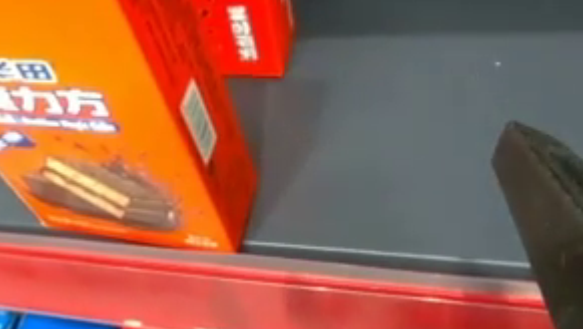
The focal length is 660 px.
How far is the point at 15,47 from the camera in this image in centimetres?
19.6

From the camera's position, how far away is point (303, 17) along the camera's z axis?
1.233 ft

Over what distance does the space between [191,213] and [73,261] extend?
80mm

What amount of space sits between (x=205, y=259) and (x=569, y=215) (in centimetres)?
19.3

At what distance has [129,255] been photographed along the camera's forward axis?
0.290 m

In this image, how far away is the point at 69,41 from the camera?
7.37 inches

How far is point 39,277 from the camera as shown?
0.311 metres

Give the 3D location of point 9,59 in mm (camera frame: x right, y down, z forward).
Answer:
(-91, -34, 201)

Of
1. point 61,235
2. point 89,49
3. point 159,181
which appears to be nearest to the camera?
point 89,49

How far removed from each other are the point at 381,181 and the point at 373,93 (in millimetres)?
54

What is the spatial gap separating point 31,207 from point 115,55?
0.443ft

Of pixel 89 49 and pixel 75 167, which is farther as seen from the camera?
pixel 75 167

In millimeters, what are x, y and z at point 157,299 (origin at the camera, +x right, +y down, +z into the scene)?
(-63, 63, 301)

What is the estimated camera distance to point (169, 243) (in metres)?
0.286

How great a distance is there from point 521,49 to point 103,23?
228 millimetres

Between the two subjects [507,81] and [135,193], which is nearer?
[135,193]

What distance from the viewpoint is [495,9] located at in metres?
0.357

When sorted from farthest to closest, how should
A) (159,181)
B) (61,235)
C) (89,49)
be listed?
(61,235)
(159,181)
(89,49)

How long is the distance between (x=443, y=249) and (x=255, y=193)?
85 mm

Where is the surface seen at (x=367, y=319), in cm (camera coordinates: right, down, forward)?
(3.1, 6.5, 28.2)

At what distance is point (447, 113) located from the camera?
0.320 m

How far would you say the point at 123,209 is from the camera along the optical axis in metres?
0.268
